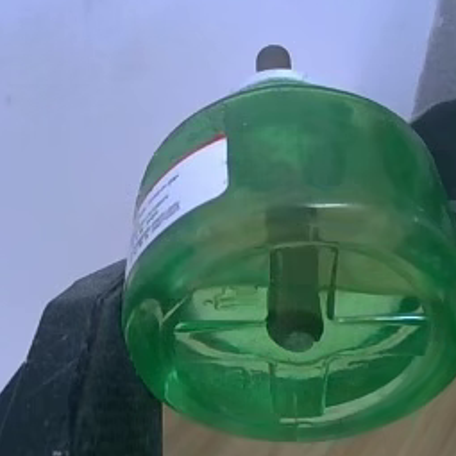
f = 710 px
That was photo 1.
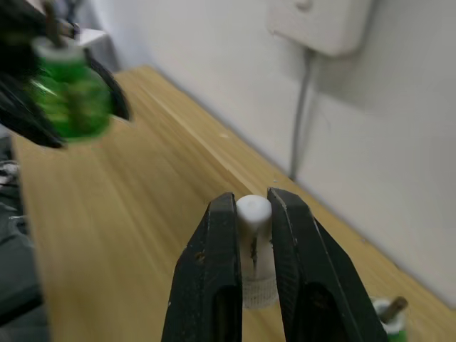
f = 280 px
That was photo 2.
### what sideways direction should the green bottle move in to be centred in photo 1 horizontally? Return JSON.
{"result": "left"}

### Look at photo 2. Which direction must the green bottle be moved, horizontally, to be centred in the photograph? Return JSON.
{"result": "right"}

